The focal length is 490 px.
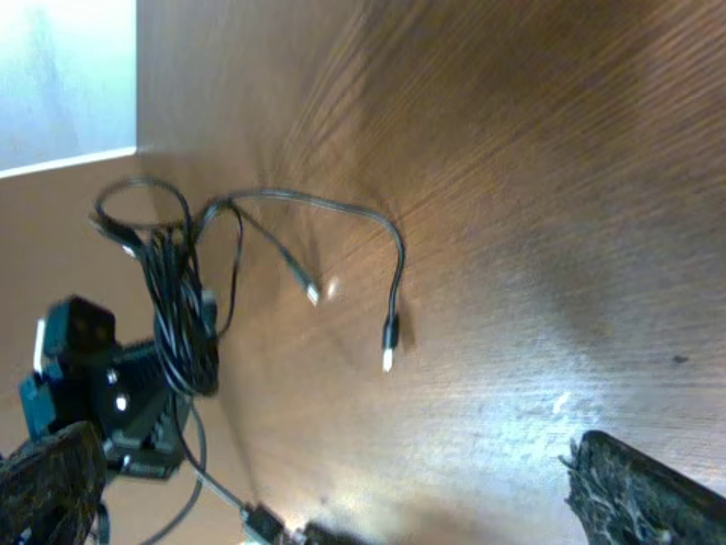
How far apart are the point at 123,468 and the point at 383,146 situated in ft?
0.814

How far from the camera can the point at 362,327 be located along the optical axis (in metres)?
0.355

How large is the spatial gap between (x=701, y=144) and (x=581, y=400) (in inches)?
4.26

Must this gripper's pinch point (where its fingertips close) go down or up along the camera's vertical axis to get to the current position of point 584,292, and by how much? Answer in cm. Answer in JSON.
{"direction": "up", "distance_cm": 2.7}

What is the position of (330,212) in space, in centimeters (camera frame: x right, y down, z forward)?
(-2.3, -4.2, 34.6)

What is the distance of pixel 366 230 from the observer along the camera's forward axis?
310mm

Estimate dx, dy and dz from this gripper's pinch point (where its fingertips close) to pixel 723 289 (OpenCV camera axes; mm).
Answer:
(110, -29, 52)

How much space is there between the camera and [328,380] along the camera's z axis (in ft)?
1.449

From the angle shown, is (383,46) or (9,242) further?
(9,242)

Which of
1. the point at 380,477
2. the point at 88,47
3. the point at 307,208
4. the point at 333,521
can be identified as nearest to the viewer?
the point at 307,208

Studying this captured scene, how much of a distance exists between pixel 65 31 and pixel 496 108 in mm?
725

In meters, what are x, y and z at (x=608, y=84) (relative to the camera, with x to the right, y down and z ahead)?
(0.078, -0.060, 0.158)

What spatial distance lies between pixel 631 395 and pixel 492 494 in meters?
0.123

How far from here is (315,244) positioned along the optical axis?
38.4cm

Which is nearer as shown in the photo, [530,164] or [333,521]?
[530,164]

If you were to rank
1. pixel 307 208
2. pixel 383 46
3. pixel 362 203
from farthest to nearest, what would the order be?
pixel 307 208, pixel 362 203, pixel 383 46

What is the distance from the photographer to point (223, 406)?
3.254 feet

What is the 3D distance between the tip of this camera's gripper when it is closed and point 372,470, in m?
0.344

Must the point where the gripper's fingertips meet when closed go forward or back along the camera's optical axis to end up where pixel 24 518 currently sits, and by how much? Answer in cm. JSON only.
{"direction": "back", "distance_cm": 2.5}

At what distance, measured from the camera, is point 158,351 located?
0.937ft

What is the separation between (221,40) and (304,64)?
0.159 meters

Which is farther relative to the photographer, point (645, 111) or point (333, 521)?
point (333, 521)

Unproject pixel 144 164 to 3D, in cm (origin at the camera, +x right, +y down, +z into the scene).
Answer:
(-45.2, -22.4, 99.4)

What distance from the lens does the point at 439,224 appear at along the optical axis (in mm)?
248

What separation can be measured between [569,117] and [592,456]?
0.123 metres

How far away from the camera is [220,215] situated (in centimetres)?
60.6

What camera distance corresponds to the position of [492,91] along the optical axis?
0.648ft
